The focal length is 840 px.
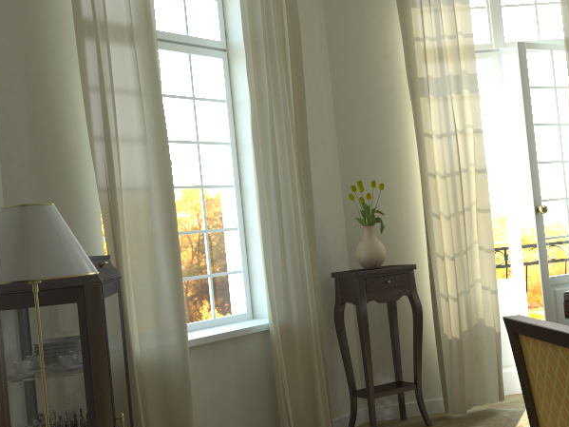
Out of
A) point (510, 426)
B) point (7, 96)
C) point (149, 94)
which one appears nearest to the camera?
point (7, 96)

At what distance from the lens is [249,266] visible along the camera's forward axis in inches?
227

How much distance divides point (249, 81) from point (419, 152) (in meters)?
1.47

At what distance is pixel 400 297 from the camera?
5710 millimetres

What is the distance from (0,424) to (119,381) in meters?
1.55

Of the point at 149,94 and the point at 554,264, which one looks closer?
the point at 149,94

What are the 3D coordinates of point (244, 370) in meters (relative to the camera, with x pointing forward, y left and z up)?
(5.22, 0.24, -0.97)

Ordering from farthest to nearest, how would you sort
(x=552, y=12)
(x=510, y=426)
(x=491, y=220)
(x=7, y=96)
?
(x=552, y=12) → (x=491, y=220) → (x=510, y=426) → (x=7, y=96)

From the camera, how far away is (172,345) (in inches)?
176

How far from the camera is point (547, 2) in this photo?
21.8 feet

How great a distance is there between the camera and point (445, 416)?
6.00 metres

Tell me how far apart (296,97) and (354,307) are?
1.60 m

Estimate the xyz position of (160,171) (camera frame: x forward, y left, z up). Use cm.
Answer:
(456, 66, 22)

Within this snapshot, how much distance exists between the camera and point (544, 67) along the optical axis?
6.42m

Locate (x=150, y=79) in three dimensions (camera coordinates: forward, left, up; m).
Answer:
(4.59, 0.72, 0.72)

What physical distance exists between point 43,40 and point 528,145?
360 centimetres

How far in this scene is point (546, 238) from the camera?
629cm

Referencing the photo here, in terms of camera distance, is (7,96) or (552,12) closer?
(7,96)

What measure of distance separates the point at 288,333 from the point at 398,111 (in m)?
1.91

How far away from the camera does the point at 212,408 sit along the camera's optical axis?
499cm

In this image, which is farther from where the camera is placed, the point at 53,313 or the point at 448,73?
the point at 448,73

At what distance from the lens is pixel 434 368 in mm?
6138

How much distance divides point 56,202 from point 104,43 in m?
0.86
